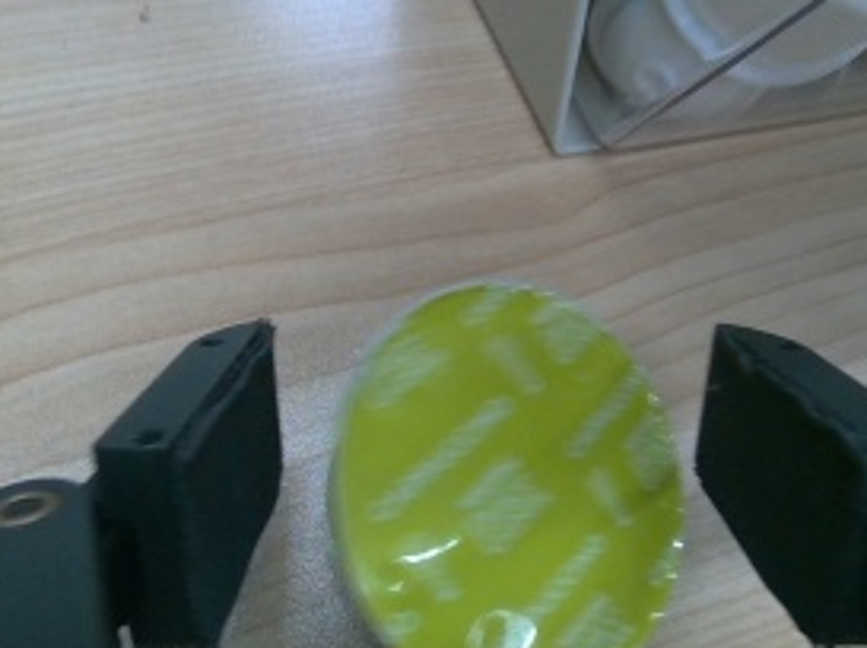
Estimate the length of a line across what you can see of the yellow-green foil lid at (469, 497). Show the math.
Real size ≈ 4.5 cm
Edge pixels: (331, 497), (681, 497)
Size in pixels = 681 - 331 = 350 px
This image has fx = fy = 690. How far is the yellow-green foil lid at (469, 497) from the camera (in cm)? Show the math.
Distance = focal length * real size / size in pixels = 690 * 4.5 / 350 = 8.9 cm
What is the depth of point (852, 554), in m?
0.072
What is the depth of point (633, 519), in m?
0.084
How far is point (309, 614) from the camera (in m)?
0.110
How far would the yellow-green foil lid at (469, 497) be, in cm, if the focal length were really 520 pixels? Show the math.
Distance = focal length * real size / size in pixels = 520 * 4.5 / 350 = 6.7 cm
